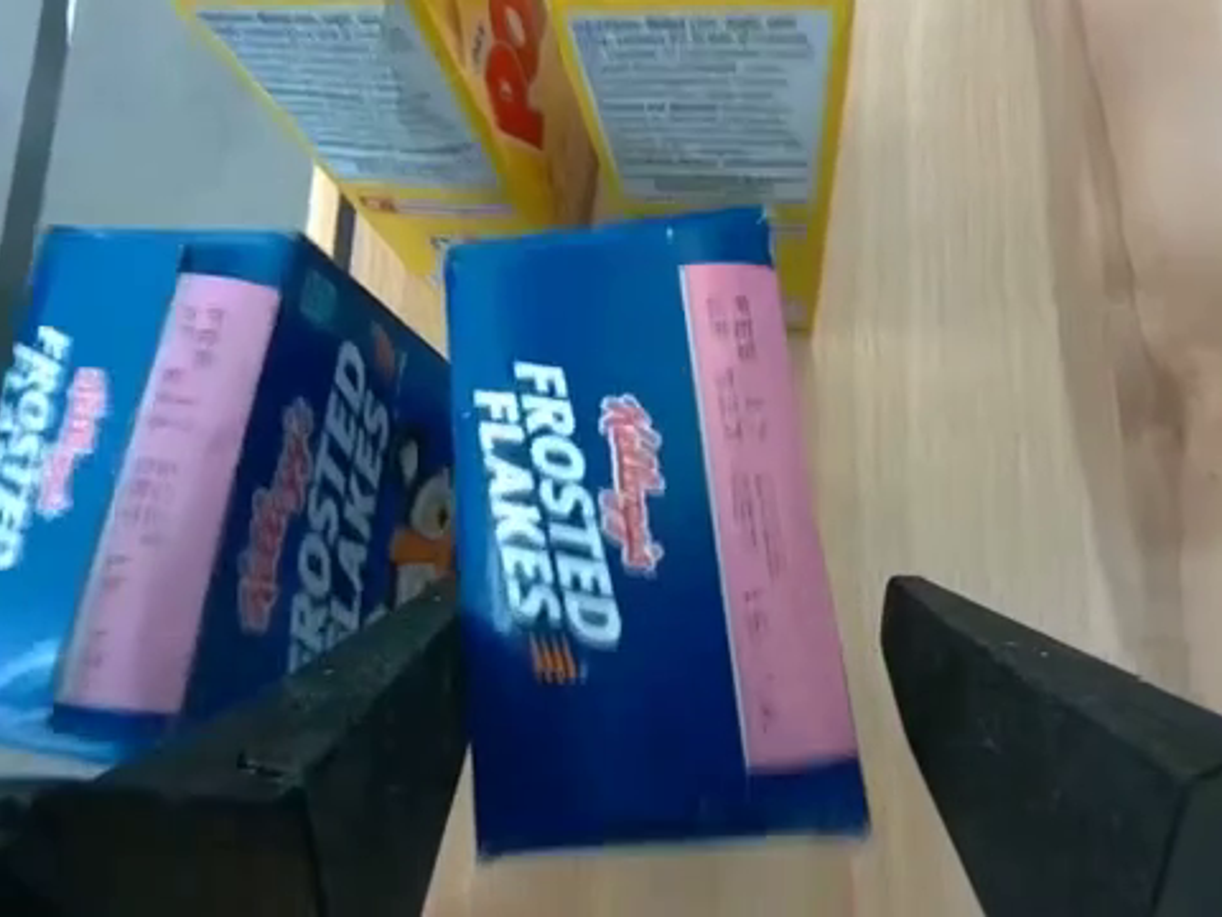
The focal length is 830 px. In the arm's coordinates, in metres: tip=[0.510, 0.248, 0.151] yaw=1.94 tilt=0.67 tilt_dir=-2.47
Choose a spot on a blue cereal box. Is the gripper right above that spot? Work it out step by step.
Blue cereal box: pixel (650, 523)
Where the gripper would land: (686, 610)
Error right in the picture ≈ 0.000 m
Error up in the picture ≈ 0.006 m
Picture right, in the arm's axes = (cos(yaw), sin(yaw)) = (cos(1.94), sin(1.94)) = (-0.361, 0.933)
Picture up, in the arm's axes = (-sin(yaw), cos(yaw)) = (-0.933, -0.361)
Move = error right × picture right + error up × picture up = 0.000 × (-0.361, 0.933) + 0.006 × (-0.933, -0.361) = (-0.006, -0.002) m
Goal = tip + move = (0.510, 0.248) + (-0.006, -0.002) = (0.504, 0.246) m
Distance to move = √((-0.006)² + (-0.002)²) = 0.006 m
Lined up (within 0.02 m)? 0.006 < 0.02, so yes
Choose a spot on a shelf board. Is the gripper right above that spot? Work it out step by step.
Shelf board: pixel (1011, 306)
Where the gripper would land: (686, 610)
Error right in the picture ≈ 0.071 m
Error up in the picture ≈ 0.085 m
Picture right, in the arm's axes = (cos(yaw), sin(yaw)) = (cos(1.94), sin(1.94)) = (-0.361, 0.933)
Picture up, in the arm's axes = (-sin(yaw), cos(yaw)) = (-0.933, -0.361)
Move = error right × picture right + error up × picture up = 0.071 × (-0.361, 0.933) + 0.085 × (-0.933, -0.361) = (-0.105, 0.036) m
Goal = tip + move = (0.510, 0.248) + (-0.105, 0.036) = (0.405, 0.284) m
Distance to move = √((-0.105)² + 0.036²) = 0.111 m
Lined up (within 0.02 m)? 0.111 ≥ 0.02, so no
